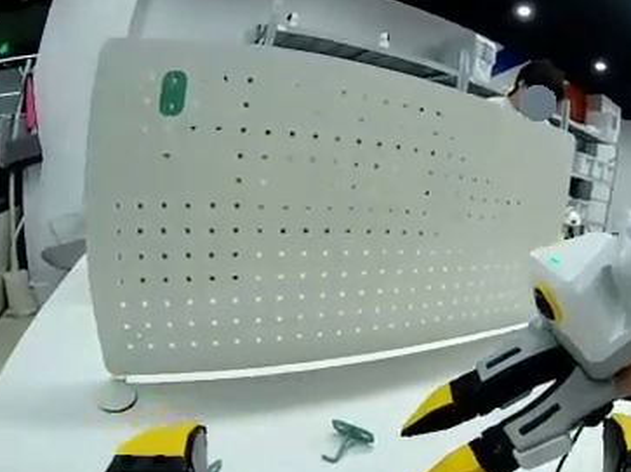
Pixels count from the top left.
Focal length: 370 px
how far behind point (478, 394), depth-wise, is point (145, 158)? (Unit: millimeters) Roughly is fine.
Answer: 125
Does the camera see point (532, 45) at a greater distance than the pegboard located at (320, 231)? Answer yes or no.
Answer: Yes
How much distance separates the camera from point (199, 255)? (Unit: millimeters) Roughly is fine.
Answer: 374
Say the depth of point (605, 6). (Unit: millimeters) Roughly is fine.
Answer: 2073
